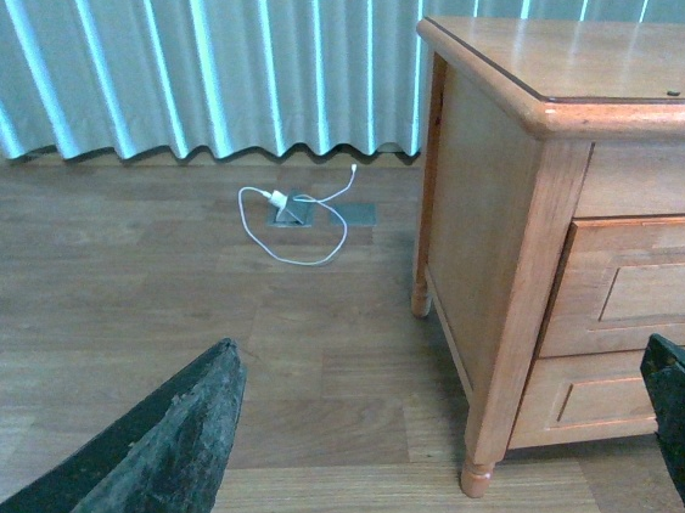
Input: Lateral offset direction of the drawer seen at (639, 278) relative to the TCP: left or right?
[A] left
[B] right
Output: B
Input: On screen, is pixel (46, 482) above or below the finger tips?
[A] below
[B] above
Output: A
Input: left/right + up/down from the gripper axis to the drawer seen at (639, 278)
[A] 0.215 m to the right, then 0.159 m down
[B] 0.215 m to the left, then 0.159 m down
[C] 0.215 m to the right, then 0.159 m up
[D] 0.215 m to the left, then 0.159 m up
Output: A
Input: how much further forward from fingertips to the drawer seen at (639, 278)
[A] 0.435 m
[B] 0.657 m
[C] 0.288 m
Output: C
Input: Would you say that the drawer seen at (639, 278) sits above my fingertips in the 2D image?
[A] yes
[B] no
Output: A
